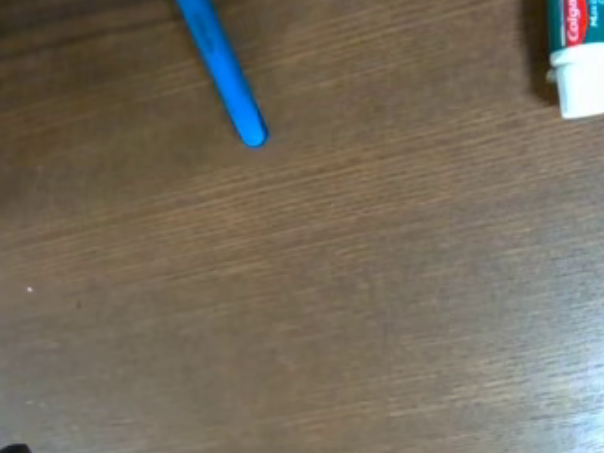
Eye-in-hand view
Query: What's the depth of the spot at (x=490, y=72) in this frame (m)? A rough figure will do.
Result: approximately 0.23 m
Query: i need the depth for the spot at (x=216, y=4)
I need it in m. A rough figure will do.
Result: approximately 0.24 m
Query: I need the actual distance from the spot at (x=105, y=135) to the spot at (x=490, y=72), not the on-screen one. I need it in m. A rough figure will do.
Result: approximately 0.16 m
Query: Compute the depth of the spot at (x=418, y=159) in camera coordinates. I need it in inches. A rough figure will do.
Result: approximately 9 in
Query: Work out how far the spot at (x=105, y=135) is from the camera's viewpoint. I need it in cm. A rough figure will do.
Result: approximately 26 cm
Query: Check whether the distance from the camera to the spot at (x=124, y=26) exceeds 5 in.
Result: yes
